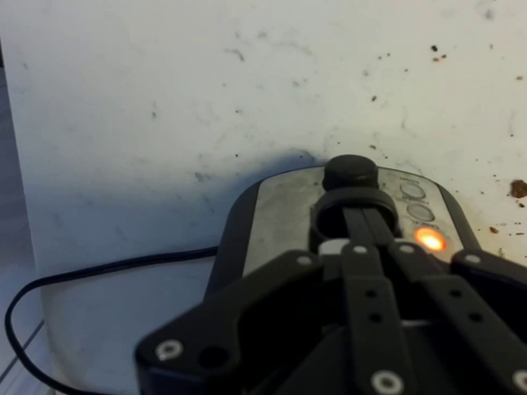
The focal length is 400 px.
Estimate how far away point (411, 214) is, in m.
0.20
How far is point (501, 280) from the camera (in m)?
0.11
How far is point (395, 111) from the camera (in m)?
0.24
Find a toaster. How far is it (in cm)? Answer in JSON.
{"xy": [282, 215], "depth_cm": 20.2}
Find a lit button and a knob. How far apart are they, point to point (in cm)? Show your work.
Lit button: pixel (430, 238), depth ≈ 18.7 cm
Knob: pixel (350, 173), depth ≈ 20.5 cm
Offset in the image plane ≈ 4.7 cm
Depth offset = 20.5 − 18.7 = 1.8 cm
Total distance = √(offset in the image plane² + depth offset²) = √(4.7² + 1.8²) = 5.0 cm
